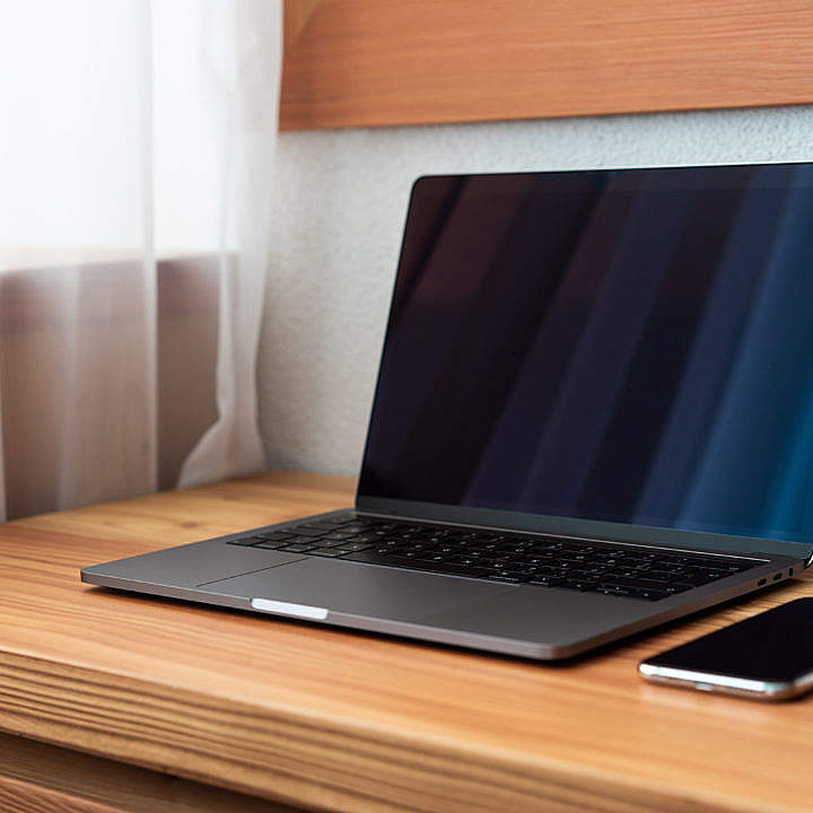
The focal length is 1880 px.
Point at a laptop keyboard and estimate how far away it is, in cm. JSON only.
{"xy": [503, 557], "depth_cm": 81.3}
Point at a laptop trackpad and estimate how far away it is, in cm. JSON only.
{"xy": [357, 589], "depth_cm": 76.2}
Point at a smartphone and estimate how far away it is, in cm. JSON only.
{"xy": [790, 647], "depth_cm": 68.6}
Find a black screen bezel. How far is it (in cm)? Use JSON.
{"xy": [619, 525], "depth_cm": 85.7}
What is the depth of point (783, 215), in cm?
85.8
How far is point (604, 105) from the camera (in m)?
0.974
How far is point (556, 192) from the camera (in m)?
0.929
